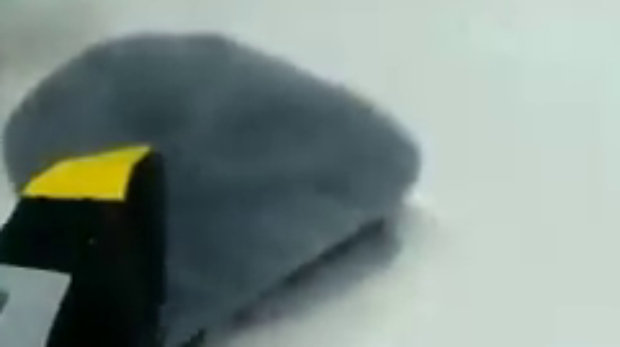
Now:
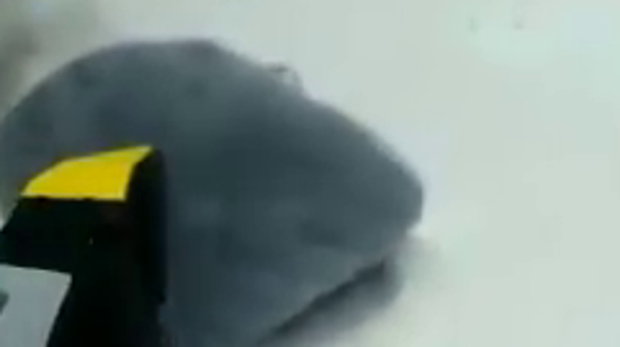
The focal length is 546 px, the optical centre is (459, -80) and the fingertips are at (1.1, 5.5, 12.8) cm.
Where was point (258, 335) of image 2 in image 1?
[268, 285]
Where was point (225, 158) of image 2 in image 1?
[237, 127]
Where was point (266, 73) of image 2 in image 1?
[272, 60]
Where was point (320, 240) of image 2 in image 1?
[328, 190]
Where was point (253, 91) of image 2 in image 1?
[261, 73]
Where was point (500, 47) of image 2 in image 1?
[491, 49]
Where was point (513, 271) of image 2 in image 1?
[506, 235]
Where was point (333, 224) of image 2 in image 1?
[339, 176]
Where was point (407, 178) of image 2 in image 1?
[406, 142]
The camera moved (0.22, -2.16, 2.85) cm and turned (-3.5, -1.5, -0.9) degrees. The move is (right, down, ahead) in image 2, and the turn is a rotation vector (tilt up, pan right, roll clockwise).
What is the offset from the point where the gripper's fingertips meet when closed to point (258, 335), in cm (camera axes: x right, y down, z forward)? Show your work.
In image 1: (268, 285)
Lens distortion: too large to triangulate
Depth ≈ 13.8 cm
Right of the camera ≈ -6.9 cm
Down from the camera ≈ 14.3 cm
From the fingertips = (right, down, depth) − fingertips = (-6.9, 14.3, 13.8) − (1.1, 5.5, 12.8) = (-8.0, 8.8, 1.0) cm
Between the fingers? no
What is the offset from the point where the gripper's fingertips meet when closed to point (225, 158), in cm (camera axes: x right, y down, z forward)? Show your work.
In image 1: (237, 127)
Lens distortion: too large to triangulate
Depth ≈ 19.7 cm
Right of the camera ≈ -9.8 cm
Down from the camera ≈ 9.9 cm
From the fingertips = (right, down, depth) − fingertips = (-9.8, 9.9, 19.7) − (1.1, 5.5, 12.8) = (-10.9, 4.4, 6.9) cm
Between the fingers? no
